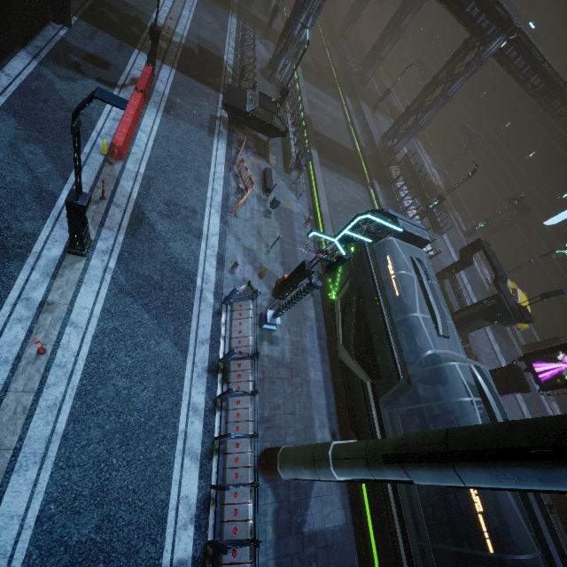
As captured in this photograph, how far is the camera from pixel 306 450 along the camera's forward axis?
7289mm

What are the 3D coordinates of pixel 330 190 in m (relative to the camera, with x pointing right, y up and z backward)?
(3.61, 7.25, -21.98)

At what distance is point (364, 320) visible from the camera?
11.5 m

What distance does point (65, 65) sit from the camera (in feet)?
43.1

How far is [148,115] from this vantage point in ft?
46.9

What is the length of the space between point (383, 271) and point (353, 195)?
41.3 ft

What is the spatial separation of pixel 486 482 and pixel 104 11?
26302 mm

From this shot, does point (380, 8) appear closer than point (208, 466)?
No

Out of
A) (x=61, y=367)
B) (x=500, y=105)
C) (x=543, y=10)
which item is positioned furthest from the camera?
(x=543, y=10)

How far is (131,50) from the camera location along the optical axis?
16203mm

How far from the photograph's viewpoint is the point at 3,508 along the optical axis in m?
6.11

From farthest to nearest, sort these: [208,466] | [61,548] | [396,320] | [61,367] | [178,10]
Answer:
1. [178,10]
2. [396,320]
3. [208,466]
4. [61,367]
5. [61,548]

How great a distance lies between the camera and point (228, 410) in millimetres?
9039

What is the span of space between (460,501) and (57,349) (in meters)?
11.8

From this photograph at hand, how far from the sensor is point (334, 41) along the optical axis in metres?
43.0

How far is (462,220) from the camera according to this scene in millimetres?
31156

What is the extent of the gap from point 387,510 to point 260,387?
17.8ft

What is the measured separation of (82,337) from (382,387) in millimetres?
9684

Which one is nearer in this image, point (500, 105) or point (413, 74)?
point (500, 105)

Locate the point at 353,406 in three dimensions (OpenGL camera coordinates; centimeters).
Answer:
(273, -476, -1101)

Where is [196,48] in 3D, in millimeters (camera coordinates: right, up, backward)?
(-6171, 16633, -20047)

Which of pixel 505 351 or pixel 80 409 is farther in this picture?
pixel 505 351

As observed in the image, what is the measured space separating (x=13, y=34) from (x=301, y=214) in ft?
48.1
